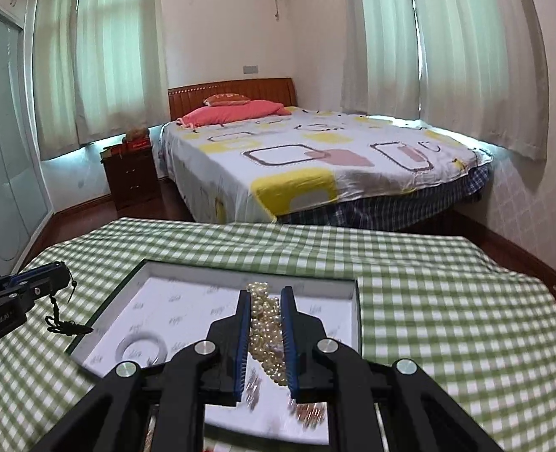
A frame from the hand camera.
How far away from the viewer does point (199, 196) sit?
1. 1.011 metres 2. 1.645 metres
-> 1
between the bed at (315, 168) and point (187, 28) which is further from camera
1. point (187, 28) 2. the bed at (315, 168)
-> 1
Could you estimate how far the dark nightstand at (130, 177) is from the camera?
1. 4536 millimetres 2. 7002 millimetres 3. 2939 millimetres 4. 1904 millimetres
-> 4
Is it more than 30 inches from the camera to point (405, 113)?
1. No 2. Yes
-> 2
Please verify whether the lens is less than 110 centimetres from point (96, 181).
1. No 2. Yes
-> 1
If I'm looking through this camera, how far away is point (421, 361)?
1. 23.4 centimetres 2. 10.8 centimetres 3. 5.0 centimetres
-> 1
